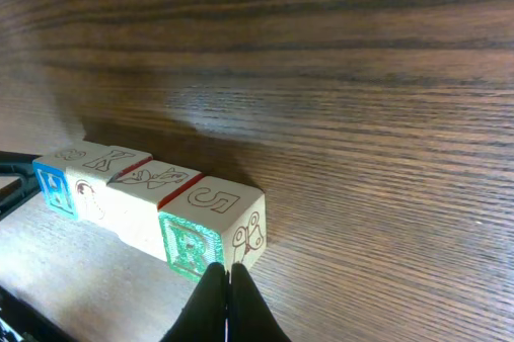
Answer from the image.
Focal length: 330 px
> on the wrist cam picture how far up or down is the faintly marked block at (213, 220) from where the fingers aim
Up by 0.5 centimeters
> on the wrist cam picture how far up or down is the pale block at (114, 161) from where the fingers aim
Up by 0.6 centimeters
> In which direction and by how much should the end effector translate sideways to align with the cube at (51, 164)?
(1) left by 8.6 centimeters
(2) right by 8.6 centimeters
(1)
> how far till the fingertips are even with the pale block at (114, 161)
(1) 6.7 centimeters
(2) 3.1 centimeters
(1)
